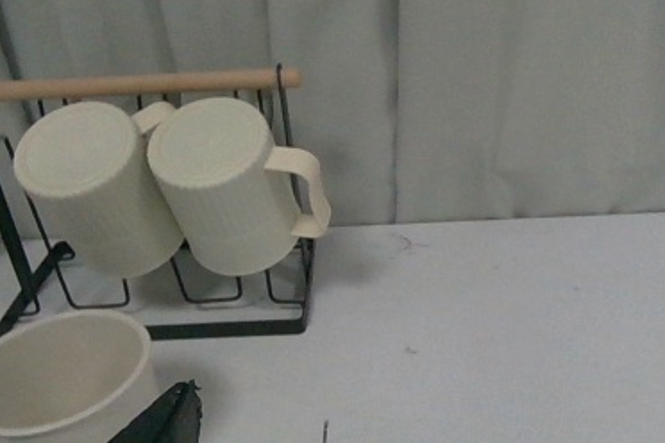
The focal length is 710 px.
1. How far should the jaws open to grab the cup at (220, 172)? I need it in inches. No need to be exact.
3
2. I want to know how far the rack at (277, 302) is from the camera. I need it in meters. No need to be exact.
0.53
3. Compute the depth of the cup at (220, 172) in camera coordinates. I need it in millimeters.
415
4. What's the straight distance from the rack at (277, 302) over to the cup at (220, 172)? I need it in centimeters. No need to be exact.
15
